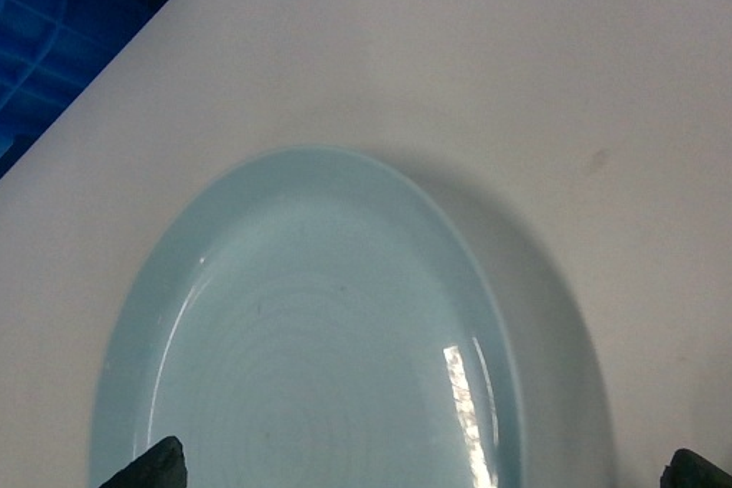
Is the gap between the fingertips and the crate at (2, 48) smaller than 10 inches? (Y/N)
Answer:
N
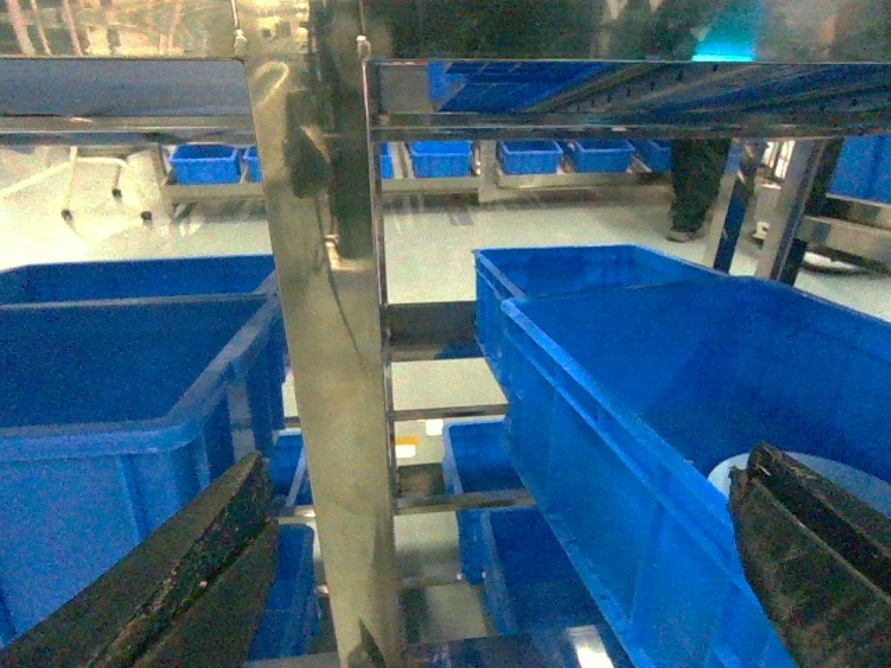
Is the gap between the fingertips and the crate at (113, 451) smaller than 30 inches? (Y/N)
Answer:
Y
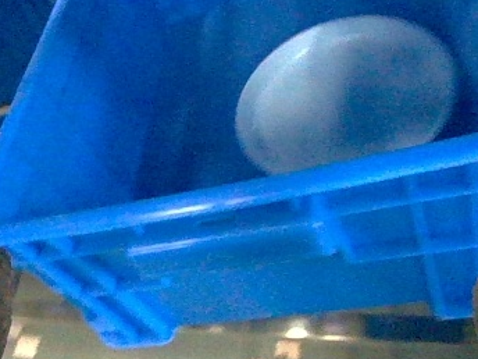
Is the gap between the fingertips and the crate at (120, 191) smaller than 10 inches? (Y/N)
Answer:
N
